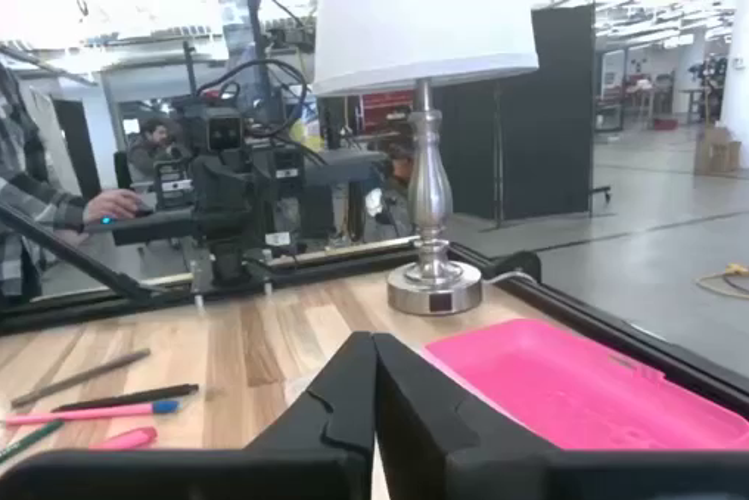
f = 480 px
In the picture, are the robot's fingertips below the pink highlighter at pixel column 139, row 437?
No

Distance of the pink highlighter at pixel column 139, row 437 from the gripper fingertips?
Roughly 371 mm

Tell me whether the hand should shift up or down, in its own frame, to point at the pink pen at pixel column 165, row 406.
Down

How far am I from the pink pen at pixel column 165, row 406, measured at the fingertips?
Roughly 401 mm

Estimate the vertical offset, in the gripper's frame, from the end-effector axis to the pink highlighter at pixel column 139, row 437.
225 mm down

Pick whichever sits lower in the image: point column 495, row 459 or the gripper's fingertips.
Point column 495, row 459

